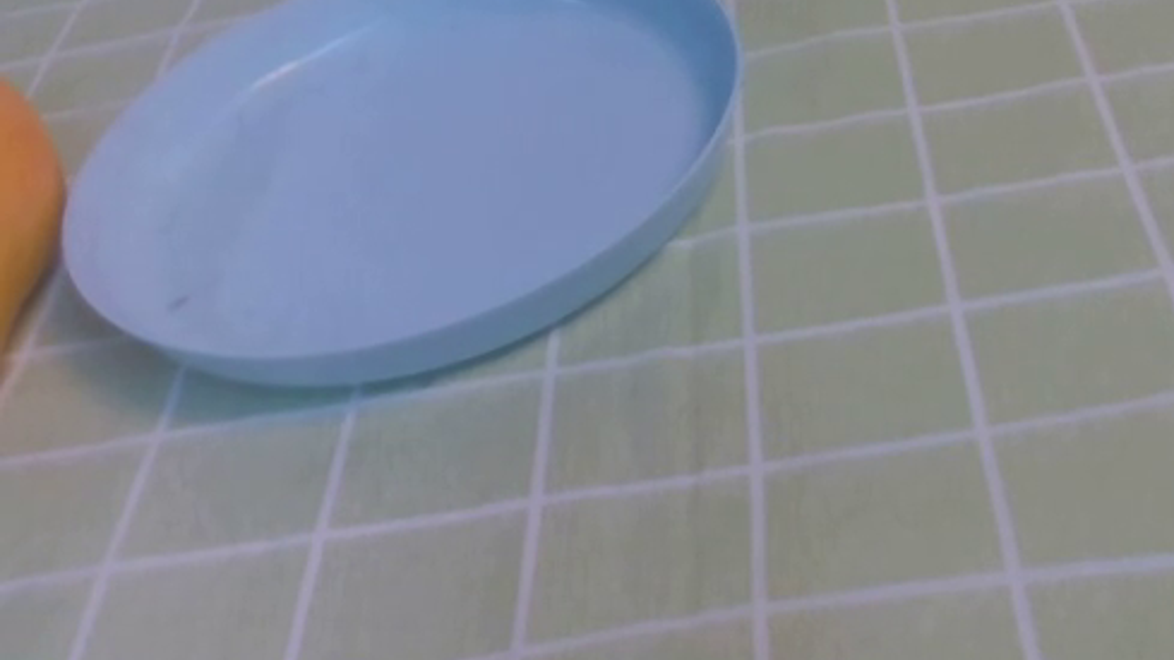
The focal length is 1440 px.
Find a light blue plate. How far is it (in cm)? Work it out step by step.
Pixel: (411, 174)
Edges: (70, 276), (738, 65)
Span in pixels = √((738 − 70)² + (276 − 65)²) = 701 px
True span ≈ 18.0 cm
Depth = focal length × true span / span in pixels = 1440 × 18.0 / 701 = 37.0 cm
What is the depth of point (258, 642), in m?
0.286
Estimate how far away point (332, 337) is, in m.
0.351
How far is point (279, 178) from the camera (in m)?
0.405
